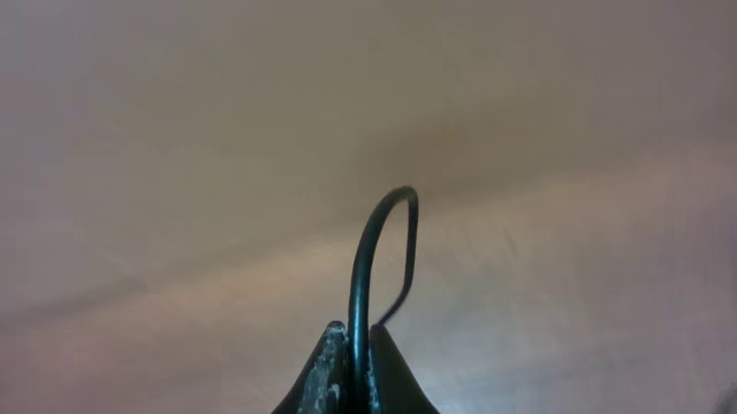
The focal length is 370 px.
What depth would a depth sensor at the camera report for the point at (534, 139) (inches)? 13.7
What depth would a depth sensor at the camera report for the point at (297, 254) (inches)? 14.5
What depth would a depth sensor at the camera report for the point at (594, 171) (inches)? 13.5
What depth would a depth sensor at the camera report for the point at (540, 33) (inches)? 10.5
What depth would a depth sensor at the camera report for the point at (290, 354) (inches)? 12.2
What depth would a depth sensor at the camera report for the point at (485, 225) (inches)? 13.3
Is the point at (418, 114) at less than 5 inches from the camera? No.
